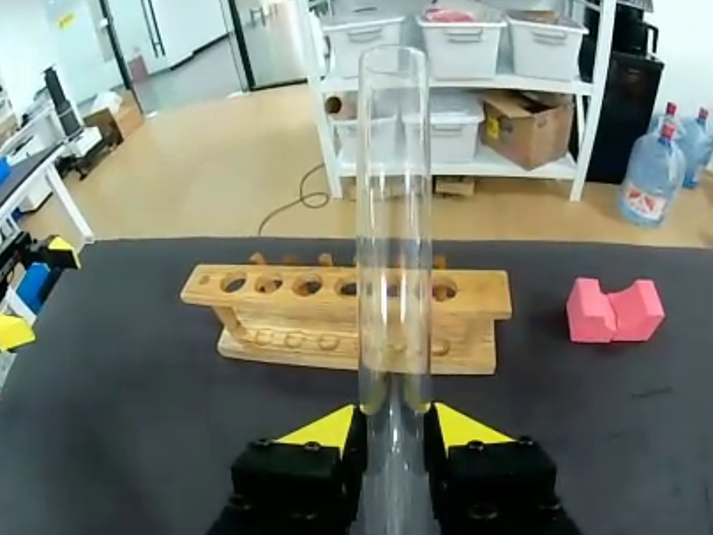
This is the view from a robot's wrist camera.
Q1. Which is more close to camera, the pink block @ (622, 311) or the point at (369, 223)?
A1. That's the point at (369, 223).

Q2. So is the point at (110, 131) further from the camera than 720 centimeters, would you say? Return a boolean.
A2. false

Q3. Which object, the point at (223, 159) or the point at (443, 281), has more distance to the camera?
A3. That's the point at (223, 159).

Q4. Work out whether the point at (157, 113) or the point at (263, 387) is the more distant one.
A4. That would be the point at (157, 113).

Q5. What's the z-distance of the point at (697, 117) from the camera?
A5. Close to 122.7 centimeters.

